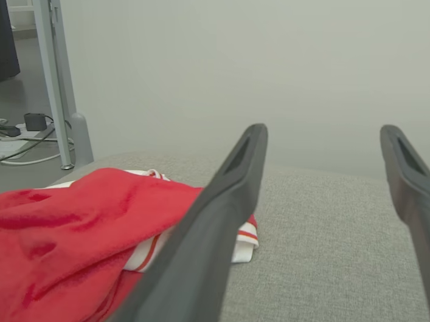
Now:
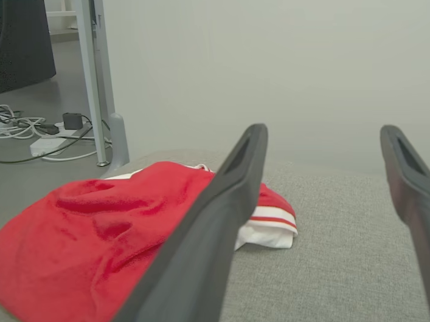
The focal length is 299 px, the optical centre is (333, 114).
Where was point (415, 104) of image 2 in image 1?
[392, 99]
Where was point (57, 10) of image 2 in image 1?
[23, 4]
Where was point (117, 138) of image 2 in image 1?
[80, 140]
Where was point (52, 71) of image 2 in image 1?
[15, 69]
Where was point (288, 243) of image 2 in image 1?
[247, 257]
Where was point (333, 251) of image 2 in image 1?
[298, 264]
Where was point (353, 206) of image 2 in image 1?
[323, 210]
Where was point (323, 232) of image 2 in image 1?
[288, 241]
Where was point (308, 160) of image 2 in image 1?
[283, 159]
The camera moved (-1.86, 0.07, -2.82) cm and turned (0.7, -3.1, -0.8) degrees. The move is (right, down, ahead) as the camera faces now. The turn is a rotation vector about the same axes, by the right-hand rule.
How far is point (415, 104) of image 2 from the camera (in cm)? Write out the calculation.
Same point in image 1: (392, 99)
Lens distortion: small
Corrected for the turn = (392, 99) rotated by (-0.7, 3.1, 0.8) degrees = (409, 103)
Shift in x = 409 − 415 = -6 px, too small to triangulate
Depth by eye ≈ 67.3 cm
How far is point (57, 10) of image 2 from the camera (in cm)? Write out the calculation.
Same point in image 1: (23, 4)
Lens distortion: too large to triangulate
Depth by eye ≈ 250.9 cm
